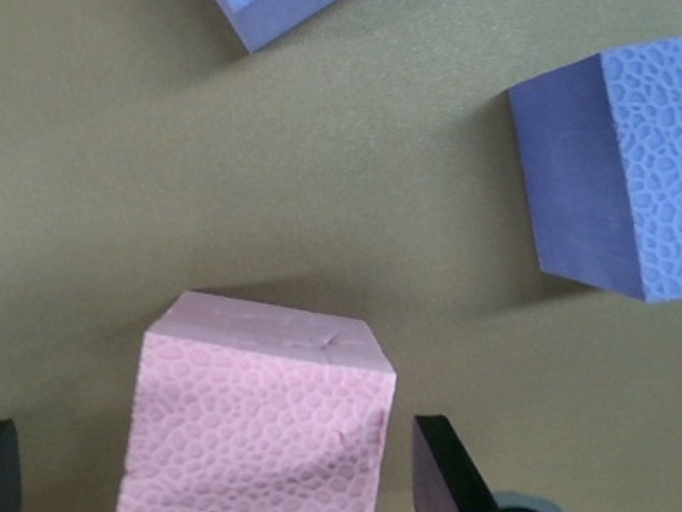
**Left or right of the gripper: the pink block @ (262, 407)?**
Right, I think.

